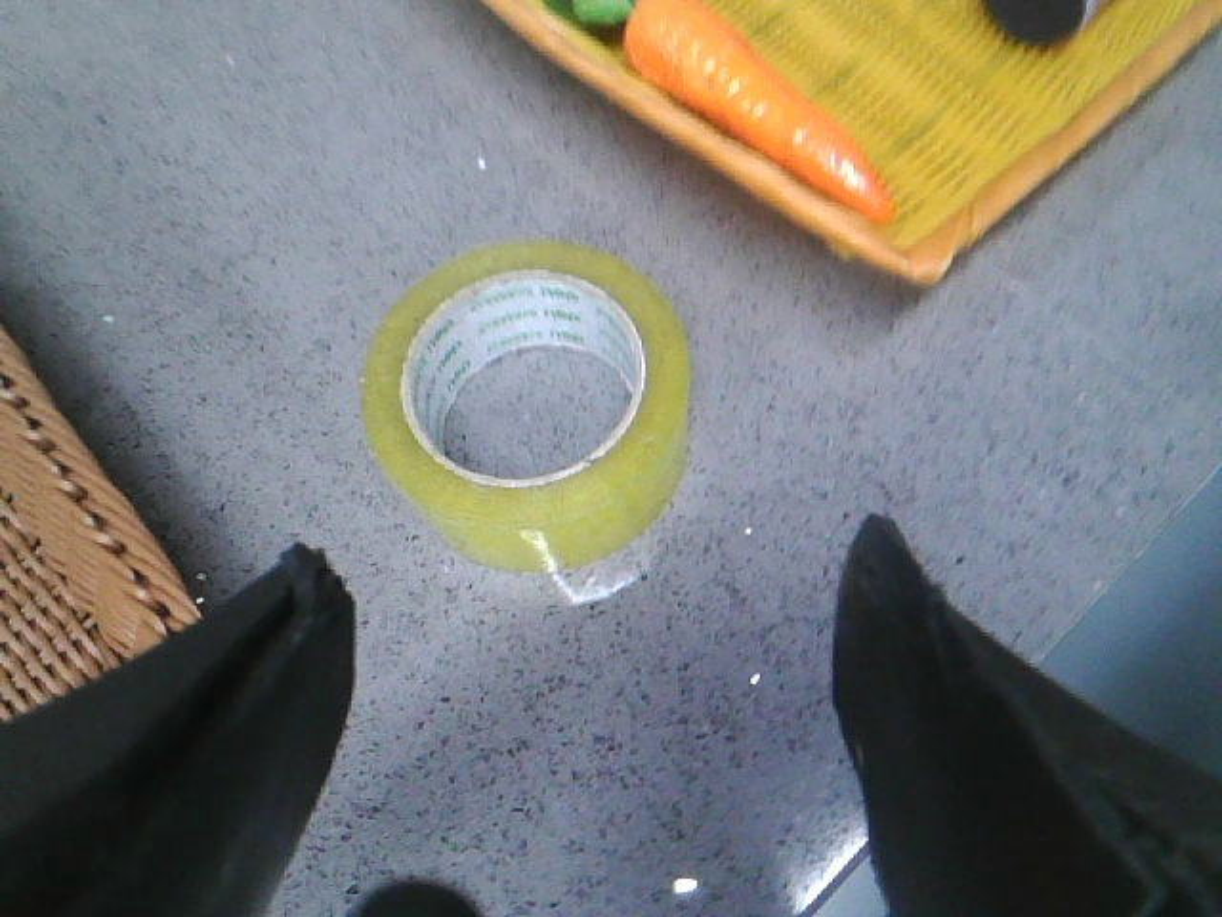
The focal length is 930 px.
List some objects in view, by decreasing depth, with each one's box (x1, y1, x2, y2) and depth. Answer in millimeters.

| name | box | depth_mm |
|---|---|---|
| yellow tray | [483, 0, 1222, 285] | 393 |
| orange toy carrot | [624, 0, 895, 222] | 379 |
| clear yellow tape roll | [363, 241, 691, 573] | 335 |
| brown woven basket | [0, 329, 199, 720] | 310 |

